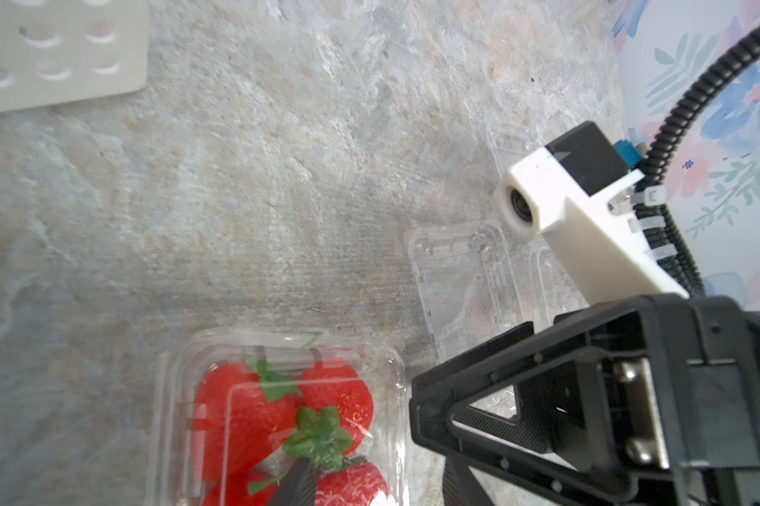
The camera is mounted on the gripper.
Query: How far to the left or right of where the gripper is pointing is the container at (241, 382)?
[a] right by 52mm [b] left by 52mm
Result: [b] left by 52mm
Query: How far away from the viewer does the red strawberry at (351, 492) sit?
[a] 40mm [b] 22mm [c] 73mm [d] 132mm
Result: [d] 132mm
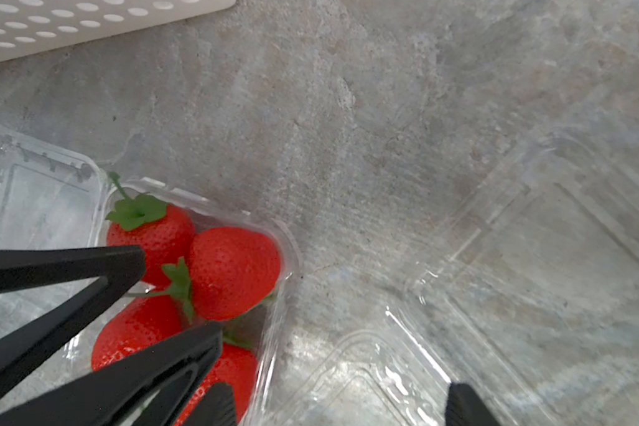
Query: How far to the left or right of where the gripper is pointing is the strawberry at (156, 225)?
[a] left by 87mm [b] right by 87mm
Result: [a] left by 87mm
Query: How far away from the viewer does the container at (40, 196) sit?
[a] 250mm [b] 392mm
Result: [a] 250mm
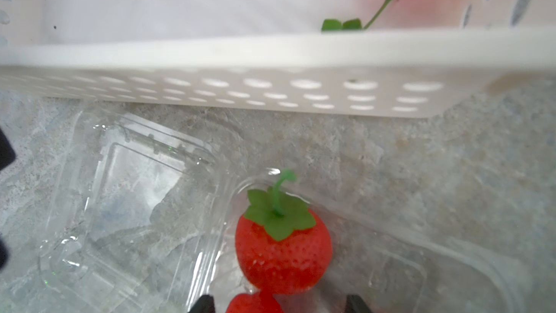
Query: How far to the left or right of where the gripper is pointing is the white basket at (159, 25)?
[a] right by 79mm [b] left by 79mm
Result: [b] left by 79mm
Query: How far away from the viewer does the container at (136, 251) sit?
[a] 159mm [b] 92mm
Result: [a] 159mm
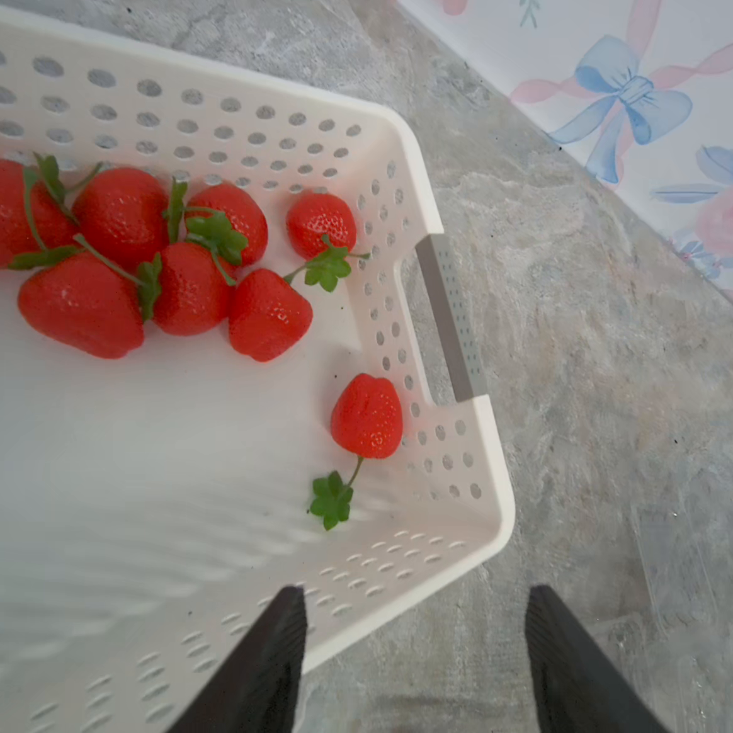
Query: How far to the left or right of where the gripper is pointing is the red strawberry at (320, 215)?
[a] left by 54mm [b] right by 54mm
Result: [a] left by 54mm
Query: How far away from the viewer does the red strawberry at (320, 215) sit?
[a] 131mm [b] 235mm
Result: [b] 235mm
